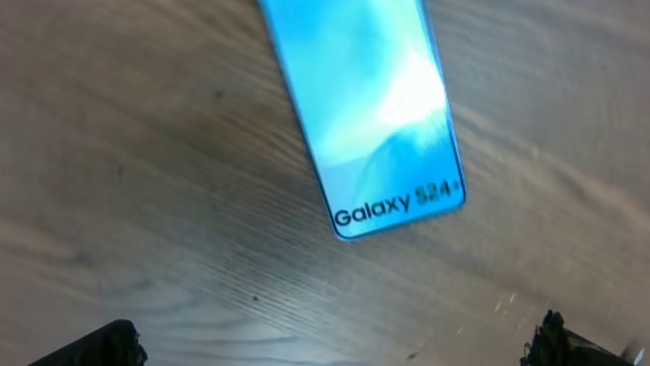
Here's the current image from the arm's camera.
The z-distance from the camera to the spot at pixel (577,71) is 0.213 meters.
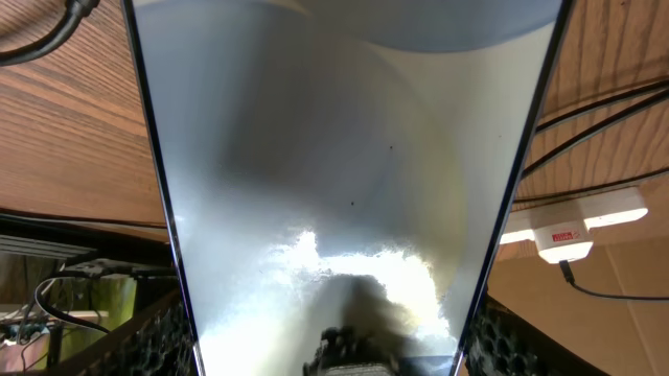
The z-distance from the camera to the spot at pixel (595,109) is 0.195 meters.
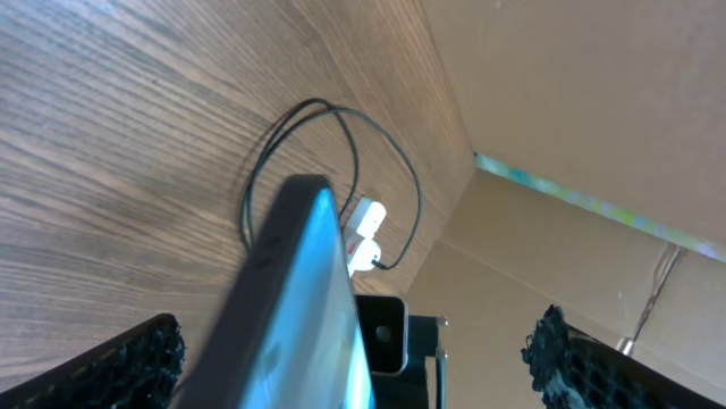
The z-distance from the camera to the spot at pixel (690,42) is 0.357 meters.
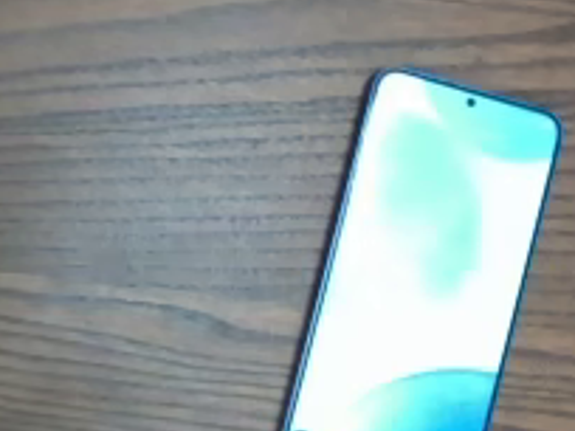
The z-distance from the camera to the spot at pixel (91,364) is 0.328 meters.
